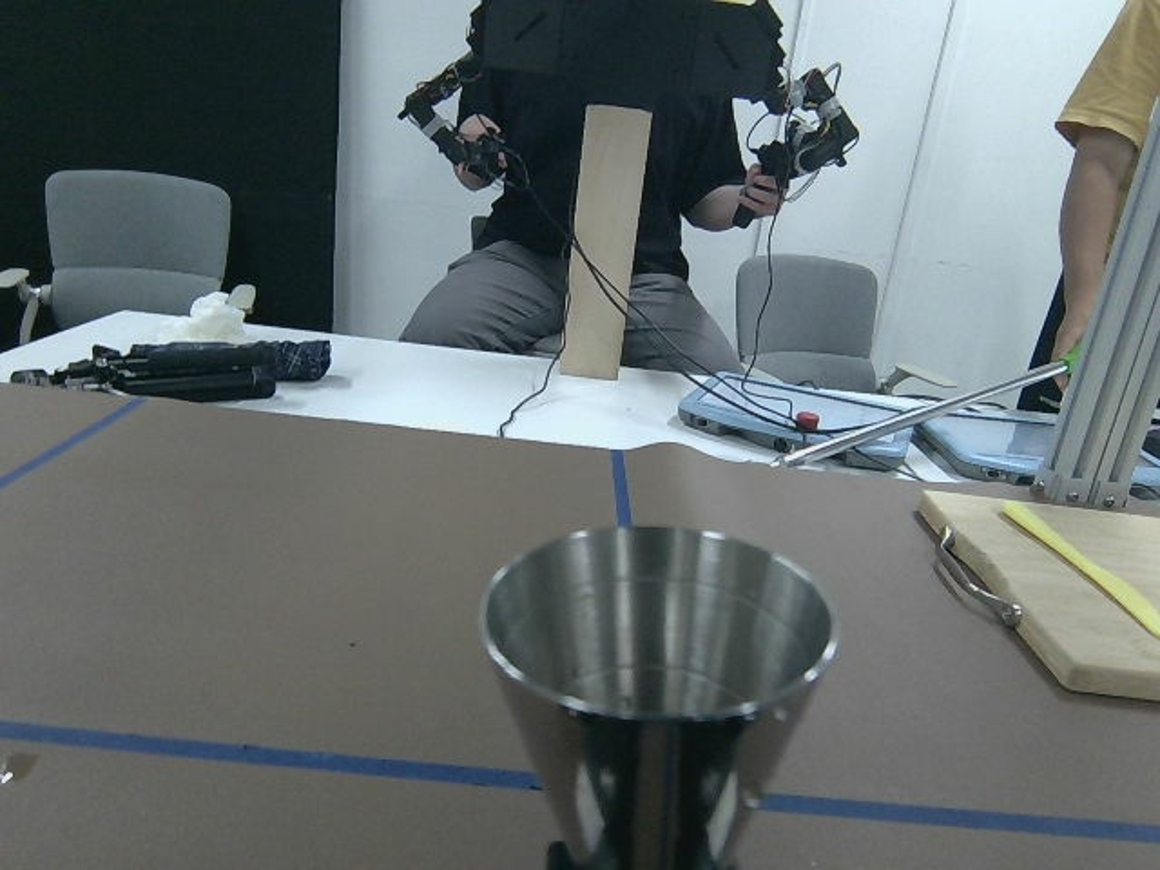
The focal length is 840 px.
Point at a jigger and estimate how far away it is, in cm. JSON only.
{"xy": [657, 660], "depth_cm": 22.0}
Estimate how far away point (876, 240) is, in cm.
254.9
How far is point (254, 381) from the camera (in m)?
1.034
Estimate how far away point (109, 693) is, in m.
0.366
